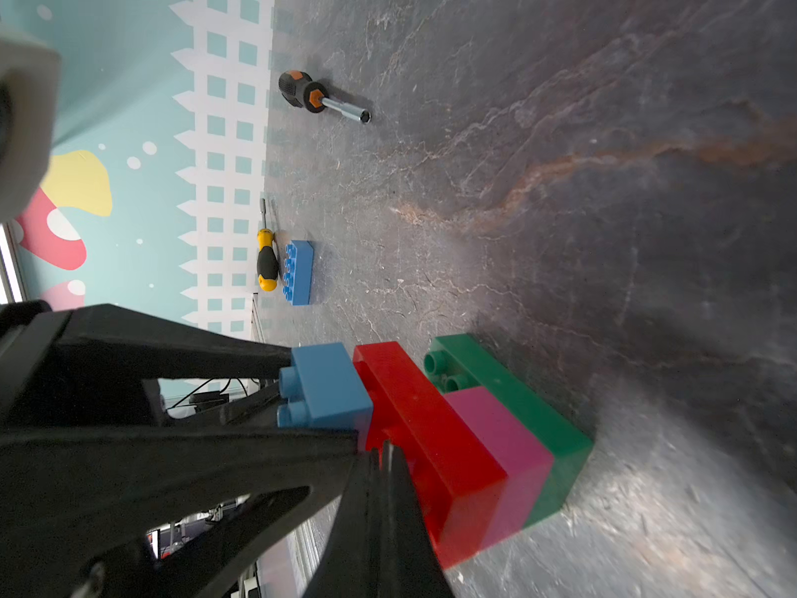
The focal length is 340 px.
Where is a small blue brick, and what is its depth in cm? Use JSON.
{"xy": [323, 389], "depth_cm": 10.5}
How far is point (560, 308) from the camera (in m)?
0.118
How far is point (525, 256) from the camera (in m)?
0.131
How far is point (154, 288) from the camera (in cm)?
71.7
